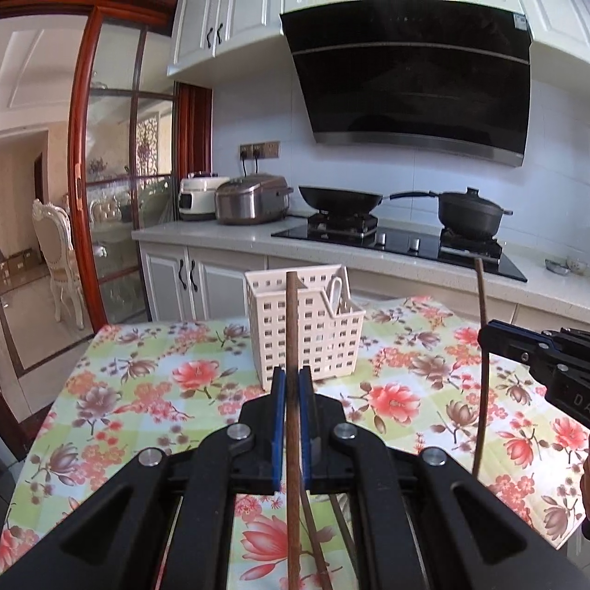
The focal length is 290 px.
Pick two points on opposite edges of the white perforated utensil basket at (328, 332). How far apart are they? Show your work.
Real size ~ 15.8 cm
Opposite edges: (302, 267), (313, 378)
Size in pixels = sqrt((313 - 302)**2 + (378 - 267)**2) = 112 px
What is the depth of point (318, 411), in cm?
9.0
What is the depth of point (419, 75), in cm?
69.1
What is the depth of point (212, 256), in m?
1.001
